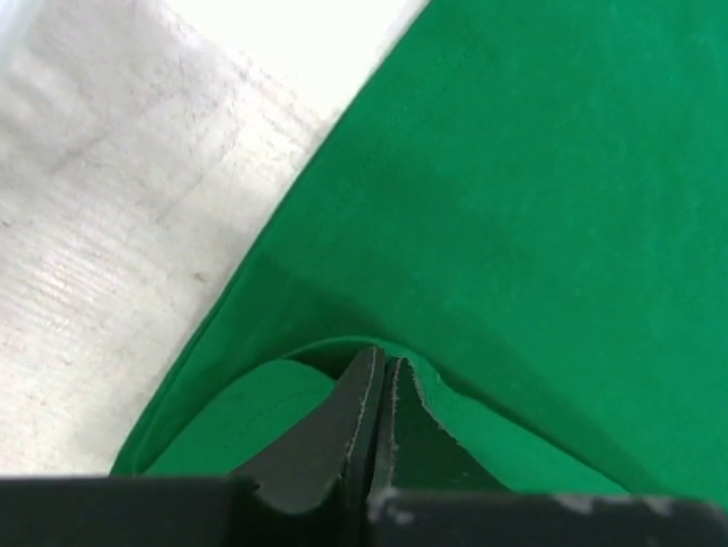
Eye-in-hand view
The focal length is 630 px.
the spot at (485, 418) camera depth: 9.0 inches
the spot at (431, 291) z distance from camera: 8.3 inches
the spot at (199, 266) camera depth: 7.6 inches
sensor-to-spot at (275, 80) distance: 7.2 inches
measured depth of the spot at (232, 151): 7.3 inches
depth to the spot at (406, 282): 8.2 inches
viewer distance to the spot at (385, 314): 8.2 inches
